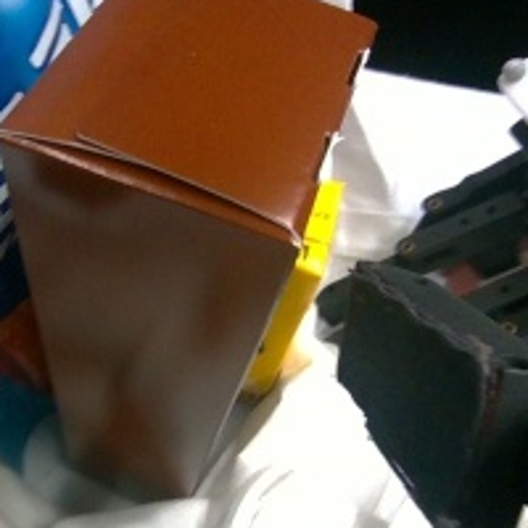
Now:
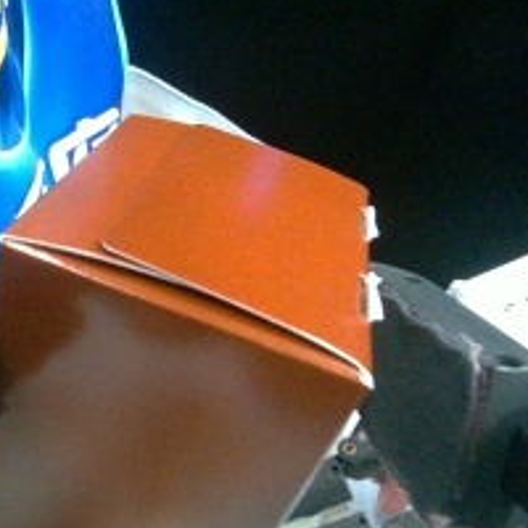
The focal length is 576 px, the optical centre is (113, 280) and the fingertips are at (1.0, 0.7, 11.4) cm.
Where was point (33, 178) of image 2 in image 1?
[47, 18]
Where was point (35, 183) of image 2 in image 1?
[50, 23]
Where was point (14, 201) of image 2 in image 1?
[28, 46]
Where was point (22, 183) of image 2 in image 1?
[35, 25]
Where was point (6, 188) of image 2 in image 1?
[18, 35]
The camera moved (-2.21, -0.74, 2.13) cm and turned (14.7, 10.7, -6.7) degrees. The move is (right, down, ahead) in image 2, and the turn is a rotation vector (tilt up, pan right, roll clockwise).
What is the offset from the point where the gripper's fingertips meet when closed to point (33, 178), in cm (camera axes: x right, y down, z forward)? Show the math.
Match in image 1: (47, 18)
Lens distortion: small
Without the rotation = (47, 18) rotated by (-14.7, -10.7, 6.7) degrees = (-34, 164)
Disparity in x = -34 - 33 = -67 px
Pixels from centre = -34 - 113 = -147 px
Depth = (focal length * move right - pixels from centre * move ahead) / disparity = (576 * (-2.21) - (-147) * 2.13) / (-67) = (-1272.96 - (-313.11)) / (-67) = -959.85 / (-67) = 14.3 cm
Right of the camera = (x - centre x) * depth / focal length = (33 - 113) * 14.3 / 576 = -2.0 cm
Down from the camera = (y - centre y) * depth / focal length = (178 - 280) * 14.3 / 576 = -2.5 cm
From the fingertips = (right, down, depth) - fingertips = (-2.0, -2.5, 14.3) - (1.0, 0.7, 11.4) = (-3.0, -3.2, 2.9) cm
Between the fingers? no
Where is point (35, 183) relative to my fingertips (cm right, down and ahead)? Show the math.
Match in image 1: (50, 23)
Lens distortion: small
Without the rotation = (50, 23) rotated by (-14.7, -10.7, 6.7) degrees = (-32, 169)
Disparity in x = -32 - 35 = -67 px
Pixels from centre = -32 - 113 = -145 px
Depth = (focal length * move right - pixels from centre * move ahead) / disparity = (576 * (-2.21) - (-145) * 2.13) / (-67) = (-1272.96 - (-308.85)) / (-67) = -964.11 / (-67) = 14.4 cm
Right of the camera = (x - centre x) * depth / focal length = (35 - 113) * 14.4 / 576 = -2.0 cm
Down from the camera = (y - centre y) * depth / focal length = (183 - 280) * 14.4 / 576 = -2.4 cm
From the fingertips = (right, down, depth) - fingertips = (-2.0, -2.4, 14.4) - (1.0, 0.7, 11.4) = (-3.0, -3.1, 3.0) cm
Between the fingers? no
